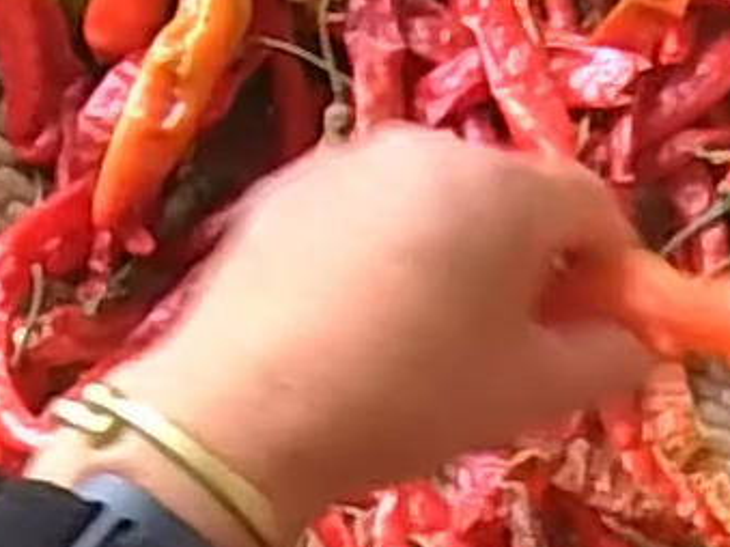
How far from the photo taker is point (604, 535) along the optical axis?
16.15 inches

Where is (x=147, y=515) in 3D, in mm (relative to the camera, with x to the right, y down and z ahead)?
(-40, 45, 277)

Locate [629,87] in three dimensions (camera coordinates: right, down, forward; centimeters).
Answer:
(8.0, -5.7, 45.9)

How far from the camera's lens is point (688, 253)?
1.532 ft

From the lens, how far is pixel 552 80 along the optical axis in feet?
1.54

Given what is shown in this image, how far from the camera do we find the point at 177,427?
28.6cm

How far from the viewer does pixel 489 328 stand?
31.8 cm

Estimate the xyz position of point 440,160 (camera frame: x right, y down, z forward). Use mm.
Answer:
(16, -24, 326)

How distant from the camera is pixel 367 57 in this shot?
0.47 metres

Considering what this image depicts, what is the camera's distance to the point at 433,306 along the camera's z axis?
0.31 metres

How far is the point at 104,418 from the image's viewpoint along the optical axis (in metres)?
0.29

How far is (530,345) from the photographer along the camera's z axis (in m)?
0.33
